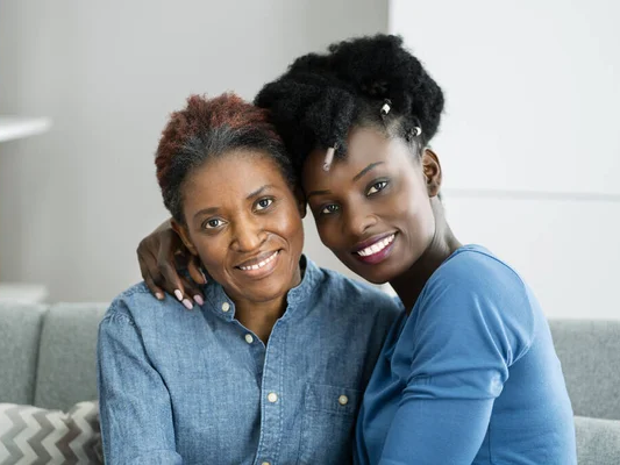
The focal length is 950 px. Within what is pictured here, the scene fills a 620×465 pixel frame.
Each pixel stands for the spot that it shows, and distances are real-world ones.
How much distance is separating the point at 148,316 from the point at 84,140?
171cm

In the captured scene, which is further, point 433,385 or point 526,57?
point 526,57

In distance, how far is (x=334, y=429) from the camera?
1.64 m

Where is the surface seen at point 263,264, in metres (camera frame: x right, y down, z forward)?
(-0.07, 0.05, 1.52)

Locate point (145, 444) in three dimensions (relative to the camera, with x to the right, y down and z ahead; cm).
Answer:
(-26, 33, 149)

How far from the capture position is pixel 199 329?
5.34 ft

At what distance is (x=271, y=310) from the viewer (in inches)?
65.3

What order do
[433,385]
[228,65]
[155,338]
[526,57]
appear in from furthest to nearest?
1. [228,65]
2. [526,57]
3. [155,338]
4. [433,385]

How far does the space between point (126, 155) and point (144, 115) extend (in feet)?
0.48

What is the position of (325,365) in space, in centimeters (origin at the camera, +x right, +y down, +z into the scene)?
(3, 23, 166)

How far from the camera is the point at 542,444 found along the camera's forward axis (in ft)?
4.53

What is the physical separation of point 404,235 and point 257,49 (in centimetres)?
170

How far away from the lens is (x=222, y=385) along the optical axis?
5.28 feet

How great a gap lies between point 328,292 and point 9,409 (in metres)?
0.65

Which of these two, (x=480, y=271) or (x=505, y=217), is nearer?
(x=480, y=271)

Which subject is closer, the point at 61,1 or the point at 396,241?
the point at 396,241

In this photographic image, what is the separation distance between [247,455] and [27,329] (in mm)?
636

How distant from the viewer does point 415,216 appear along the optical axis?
152cm

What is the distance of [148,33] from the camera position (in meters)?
3.10

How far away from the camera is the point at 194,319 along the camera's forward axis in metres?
1.63

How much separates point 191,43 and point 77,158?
1.78 feet

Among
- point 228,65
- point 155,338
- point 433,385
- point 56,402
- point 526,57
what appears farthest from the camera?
point 228,65

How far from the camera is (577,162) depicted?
2.56 metres
